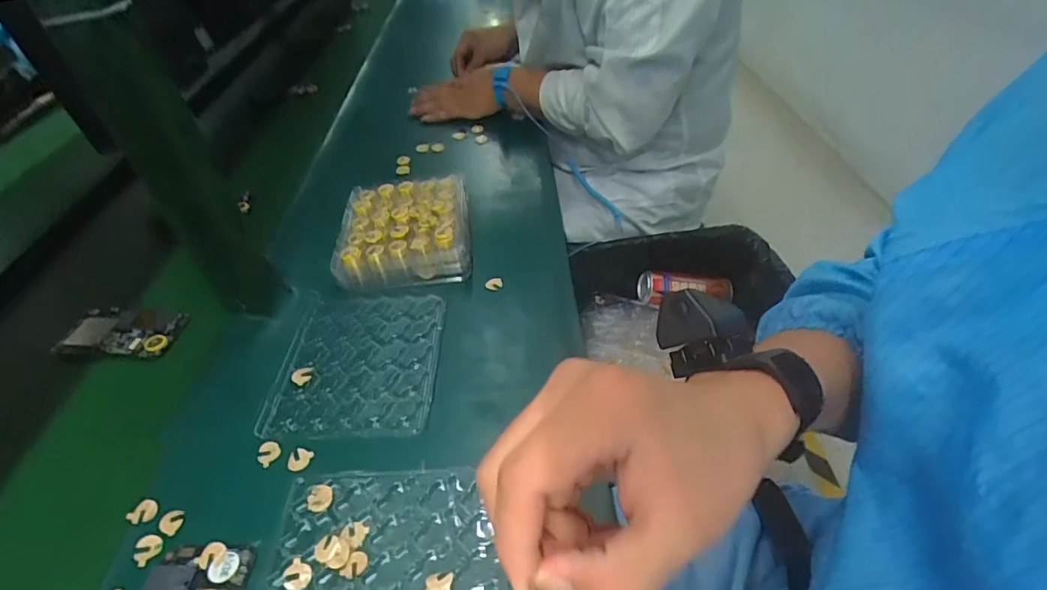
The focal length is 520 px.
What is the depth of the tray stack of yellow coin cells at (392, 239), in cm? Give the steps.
Opposite edges: (331, 257), (471, 257)
Physical size ≈ 16.5 cm
Apparent size = 471 - 331 = 140 px
Distance from the camera = focal length × physical size / apparent size = 520 × 16.5 / 140 = 61.3 cm
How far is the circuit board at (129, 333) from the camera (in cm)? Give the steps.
Opposite edges: (53, 351), (189, 317)
Physical size ≈ 15.0 cm
Apparent size = √((189 - 53)² + (351 - 317)²) = 140 px
Distance from the camera = focal length × physical size / apparent size = 520 × 15.0 / 140 = 55.7 cm
